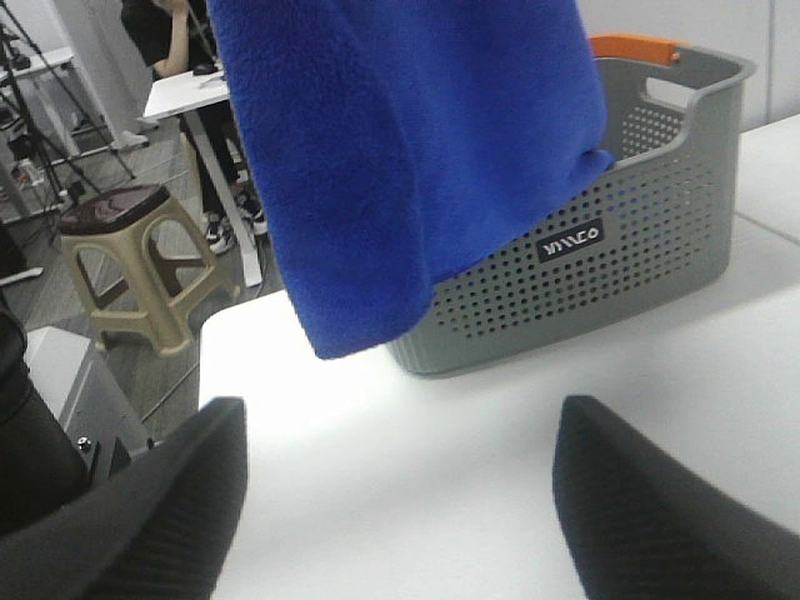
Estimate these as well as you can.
Q: Which is nearer to the fingertips of the gripper, the grey perforated basket at pixel (600, 250) or the towel at pixel (400, 163)? Format: JSON
A: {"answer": "towel"}
